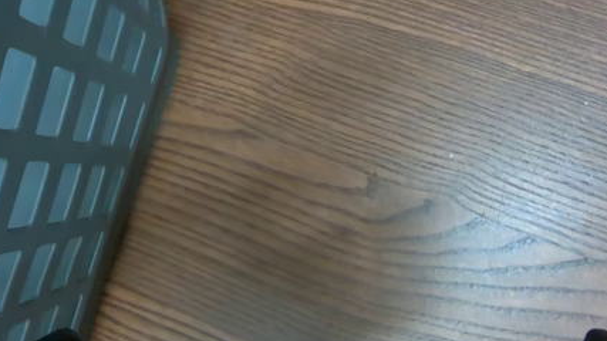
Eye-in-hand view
Depth reading at the surface at (368,206)?
10.9 inches
How far is the surface at (421,229) to the surface at (368,206)?
1.3 inches
What's the depth of the surface at (421,229) in this frame?
10.7 inches
